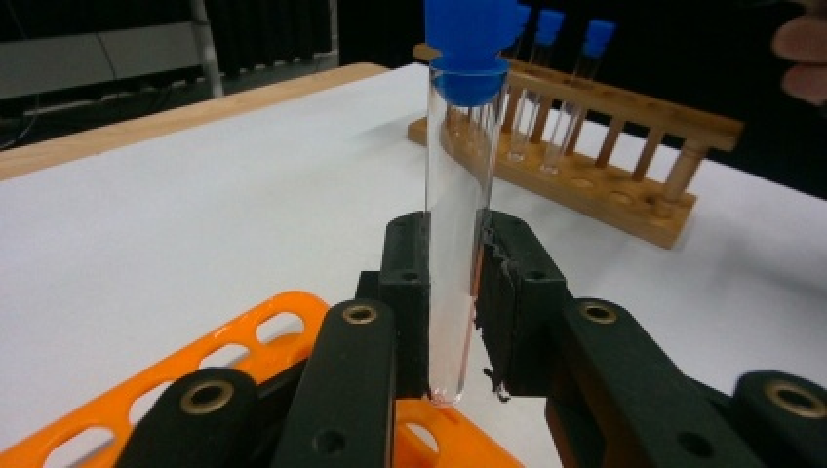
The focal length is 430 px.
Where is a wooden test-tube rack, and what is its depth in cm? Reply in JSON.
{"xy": [644, 205], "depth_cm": 31.5}
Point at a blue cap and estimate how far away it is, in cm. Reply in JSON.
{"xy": [549, 22], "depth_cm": 29.8}
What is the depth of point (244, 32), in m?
2.12
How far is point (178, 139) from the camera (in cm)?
37.2
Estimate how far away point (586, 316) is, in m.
0.07
